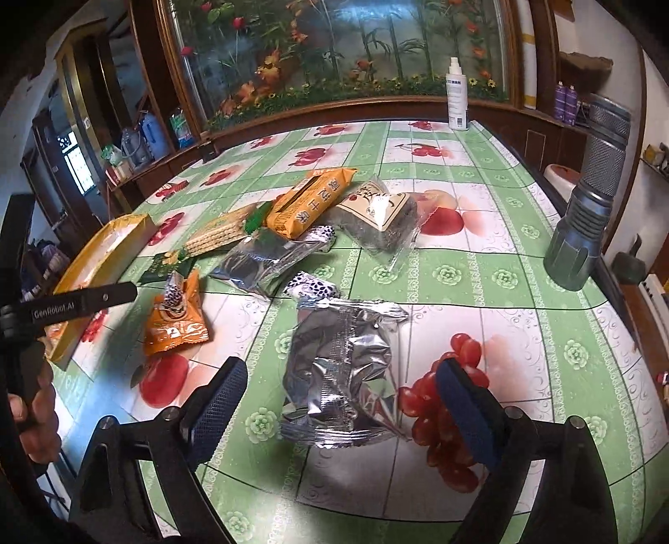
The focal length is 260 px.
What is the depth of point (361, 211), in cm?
20.0
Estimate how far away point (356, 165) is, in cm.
35.5
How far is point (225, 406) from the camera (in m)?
0.086
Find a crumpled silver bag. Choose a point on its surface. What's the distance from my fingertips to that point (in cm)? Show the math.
Where the fingertips would meet: at (343, 359), depth ≈ 12.9 cm
Crumpled silver bag: at (343, 368), depth ≈ 12.7 cm
Forward = object depth − fingertip depth = 12.7 − 12.9 = -0.2 cm
Right of the fingertips ≈ 0.0 cm
Down from the fingertips ≈ 0.4 cm
Straight-line distance = √(forward² + right² + down²) = √((-0.2)² + 0.0² + 0.4²) = 0.4 cm
